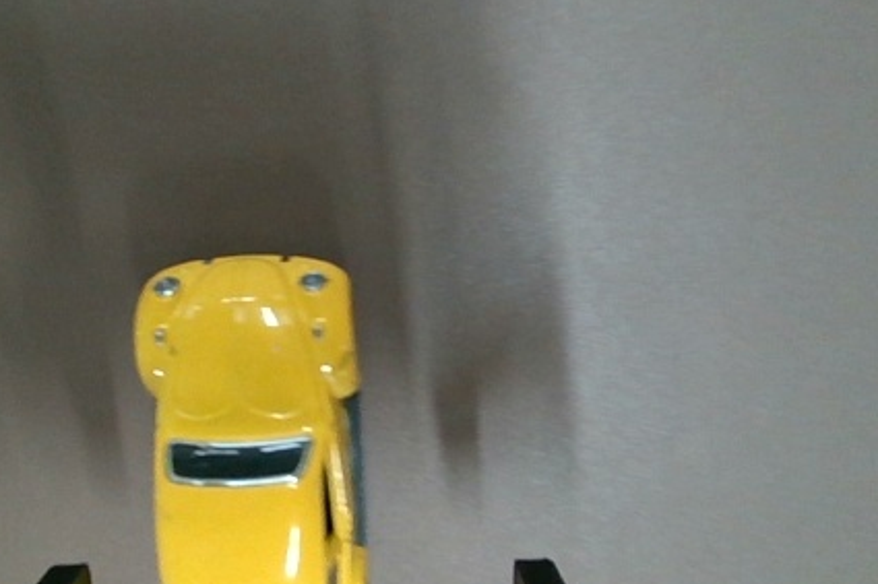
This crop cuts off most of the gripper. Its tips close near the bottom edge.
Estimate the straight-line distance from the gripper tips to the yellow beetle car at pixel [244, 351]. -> around 2.1 in
